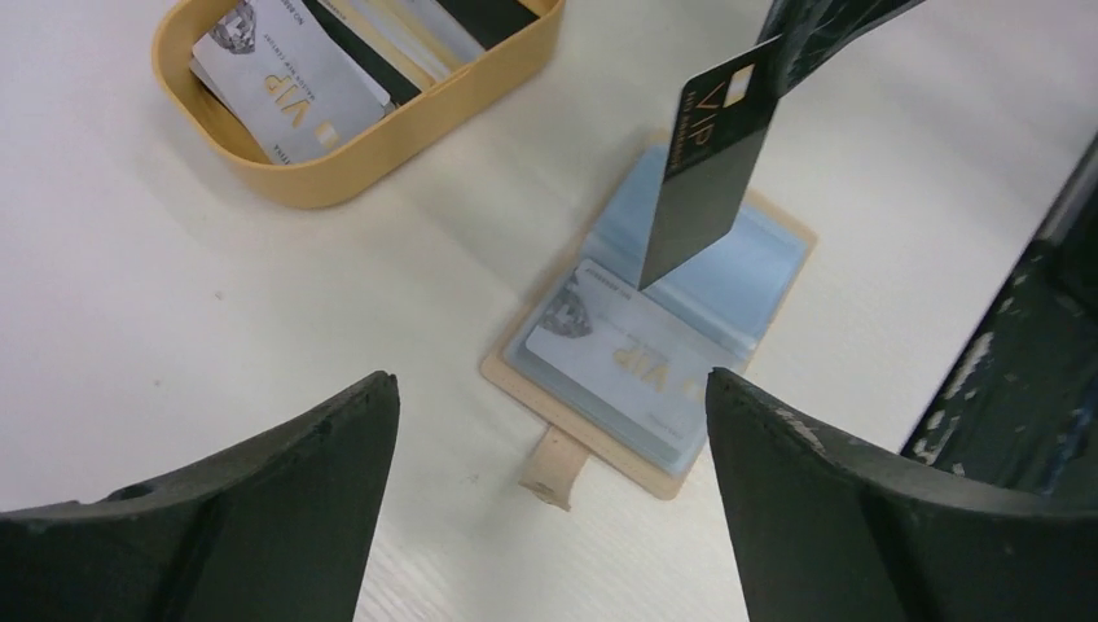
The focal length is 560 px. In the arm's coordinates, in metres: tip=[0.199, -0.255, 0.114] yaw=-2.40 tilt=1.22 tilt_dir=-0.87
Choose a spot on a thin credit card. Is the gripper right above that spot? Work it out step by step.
Thin credit card: pixel (729, 100)
Spot straight below the gripper: (522, 433)
Error right in the image ≈ 0.050 m
Error up in the image ≈ 0.079 m
Image right, in the arm's axes = (cos(yaw), sin(yaw)) = (cos(-2.40), sin(-2.40)) = (-0.737, -0.675)
Image up, in the arm's axes = (-sin(yaw), cos(yaw)) = (0.675, -0.737)
Move = error right · image right + error up · image up = 0.050 · (-0.737, -0.675) + 0.079 · (0.675, -0.737) = (0.016, -0.092) m
Target = tip + move = (0.199, -0.255) + (0.016, -0.092) = (0.215, -0.347) m
Distance to move = √(0.016² + (-0.092)²) = 0.093 m
Lined up (within 0.02 m)? 0.093 ≥ 0.02, so no
